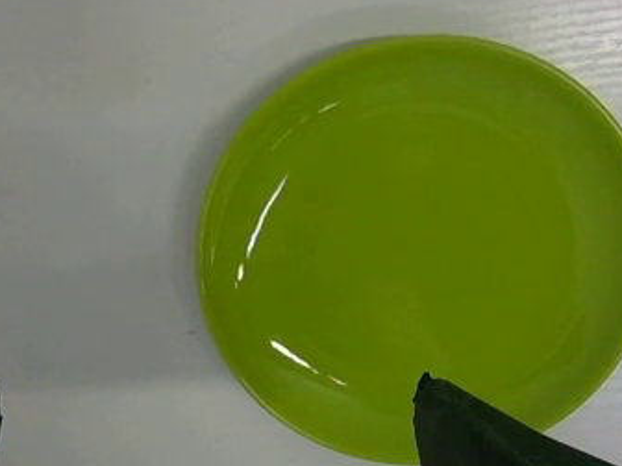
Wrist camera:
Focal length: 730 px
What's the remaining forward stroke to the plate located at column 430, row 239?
96 millimeters.
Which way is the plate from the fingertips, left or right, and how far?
Right by 75 millimeters.
